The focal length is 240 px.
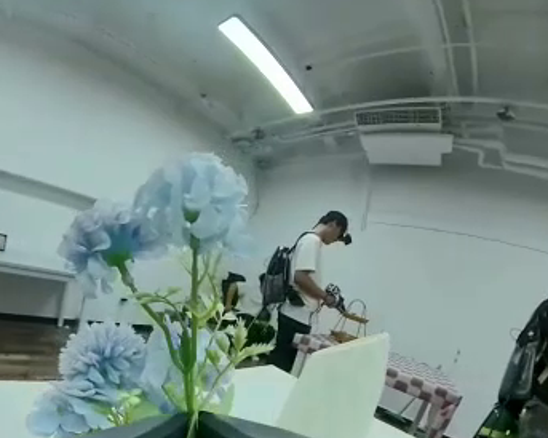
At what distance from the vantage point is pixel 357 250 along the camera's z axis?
10.773 ft

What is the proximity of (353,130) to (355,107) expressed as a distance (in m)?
0.556

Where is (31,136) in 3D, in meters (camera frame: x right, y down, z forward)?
(-2.225, -1.022, 1.656)

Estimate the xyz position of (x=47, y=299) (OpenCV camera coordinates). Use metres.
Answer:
(-2.286, 0.697, 1.650)

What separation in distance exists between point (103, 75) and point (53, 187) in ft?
4.654

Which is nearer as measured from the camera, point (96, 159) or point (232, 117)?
point (96, 159)

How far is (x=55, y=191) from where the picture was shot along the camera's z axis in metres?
1.867

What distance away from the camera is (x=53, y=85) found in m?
1.820

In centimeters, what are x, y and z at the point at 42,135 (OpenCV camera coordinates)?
(-215.7, -103.6, 174.7)

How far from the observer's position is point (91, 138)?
7.150 feet

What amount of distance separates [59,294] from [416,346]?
13.286 ft

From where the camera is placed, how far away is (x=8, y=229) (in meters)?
1.451

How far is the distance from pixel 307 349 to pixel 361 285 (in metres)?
1.894

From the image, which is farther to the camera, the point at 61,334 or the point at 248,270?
the point at 248,270

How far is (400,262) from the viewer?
2958 millimetres

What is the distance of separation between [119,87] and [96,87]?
26.8 cm

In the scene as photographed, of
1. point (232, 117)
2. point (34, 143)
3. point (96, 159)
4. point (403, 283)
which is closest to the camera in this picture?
point (34, 143)

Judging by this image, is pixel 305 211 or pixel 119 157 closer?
pixel 119 157

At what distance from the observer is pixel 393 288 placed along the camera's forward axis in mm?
2890

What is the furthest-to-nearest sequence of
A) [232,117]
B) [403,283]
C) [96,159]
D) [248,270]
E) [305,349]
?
1. [248,270]
2. [232,117]
3. [403,283]
4. [96,159]
5. [305,349]

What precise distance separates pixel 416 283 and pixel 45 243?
414.8 centimetres

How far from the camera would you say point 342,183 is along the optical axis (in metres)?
3.697

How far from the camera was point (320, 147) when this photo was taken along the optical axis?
401.0cm
